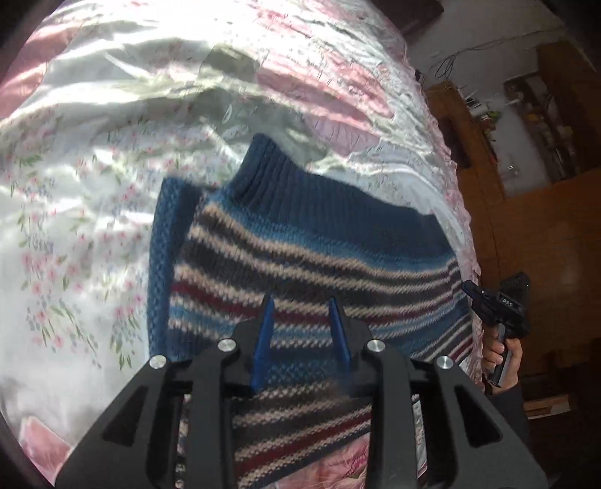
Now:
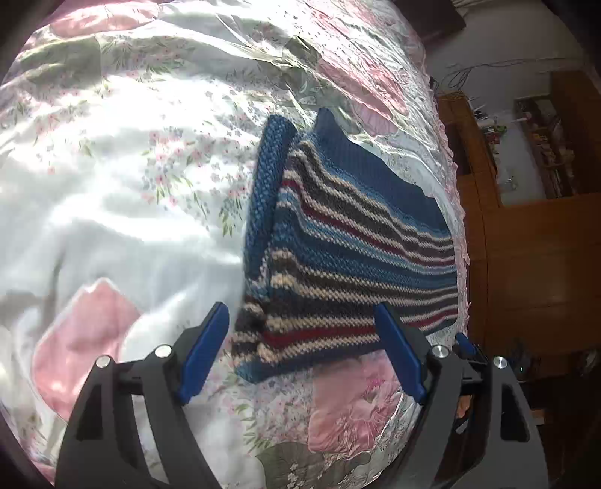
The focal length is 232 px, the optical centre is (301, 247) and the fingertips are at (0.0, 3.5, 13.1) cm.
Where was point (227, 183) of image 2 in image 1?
[112, 301]
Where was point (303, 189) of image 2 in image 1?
[215, 283]
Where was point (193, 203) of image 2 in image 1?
[77, 338]
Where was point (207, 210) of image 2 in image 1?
[94, 343]
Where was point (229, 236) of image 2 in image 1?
[128, 368]
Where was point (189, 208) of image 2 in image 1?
[75, 346]
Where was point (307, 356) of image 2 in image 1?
[264, 478]
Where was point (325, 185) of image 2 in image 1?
[256, 261]
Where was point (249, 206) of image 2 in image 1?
[147, 323]
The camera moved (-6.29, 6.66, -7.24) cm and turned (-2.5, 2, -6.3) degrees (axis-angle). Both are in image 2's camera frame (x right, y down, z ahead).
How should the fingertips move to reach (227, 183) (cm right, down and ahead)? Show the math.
In image 1: (112, 301)
Lens distortion: too large to triangulate
Depth: about 17.5 cm
Right of the camera: about -6.0 cm
Down from the camera: about -5.2 cm
From the fingertips = (right, down, depth) - fingertips = (-6.0, -5.2, 17.5) - (0.0, 3.5, 13.1) = (-6.0, -8.7, 4.4) cm
Would closing now pinch that exact spot? no
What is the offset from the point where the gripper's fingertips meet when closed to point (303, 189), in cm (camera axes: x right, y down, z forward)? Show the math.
In image 1: (215, 283)
Lens distortion: small
Corrected for the turn = (215, 283) rotated by (2.5, -2, 6.3) degrees = (203, 263)
Parallax in x = 203 - 303 = -100 px
Pixels from centre = 203 - 301 = -98 px
Depth = (focal length * move right - pixels from centre * move ahead) / parallax = (232 * (-6.29) - (-98) * (-7.24)) / (-100) = (-1459.28 - 709.52) / (-100) = -2168.8 / (-100) = 21.7 cm
Right of the camera = (x - centre x) * depth / focal length = (303 - 301) * 21.7 / 232 = 0.2 cm
Down from the camera = (y - centre y) * depth / focal length = (189 - 247) * 21.7 / 232 = -5.4 cm
From the fingertips = (right, down, depth) - fingertips = (0.2, -5.4, 21.7) - (0.0, 3.5, 13.1) = (0.2, -8.9, 8.6) cm
Would closing now pinch that exact spot? no
